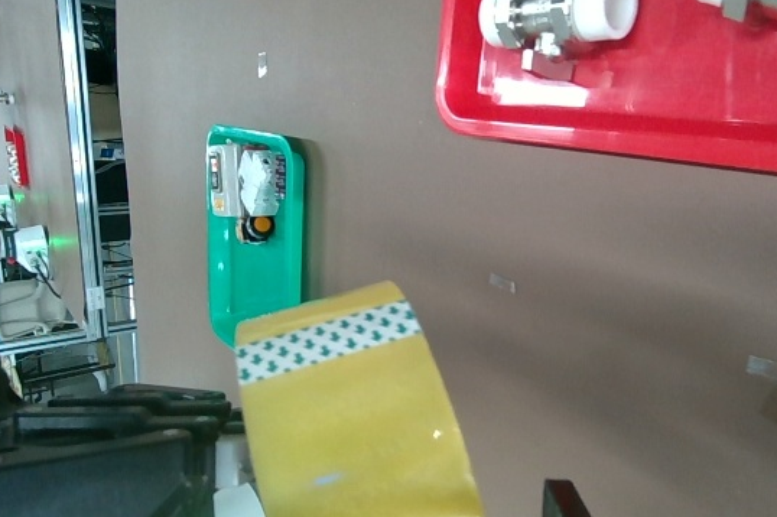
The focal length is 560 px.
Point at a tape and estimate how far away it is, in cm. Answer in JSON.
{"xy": [357, 451], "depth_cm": 12.2}
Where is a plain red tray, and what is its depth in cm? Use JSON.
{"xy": [701, 87], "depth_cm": 33.1}
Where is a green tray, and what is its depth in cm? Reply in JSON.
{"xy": [254, 279], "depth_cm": 83.7}
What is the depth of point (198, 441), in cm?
18.4
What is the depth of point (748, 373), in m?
0.33
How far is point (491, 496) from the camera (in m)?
0.52
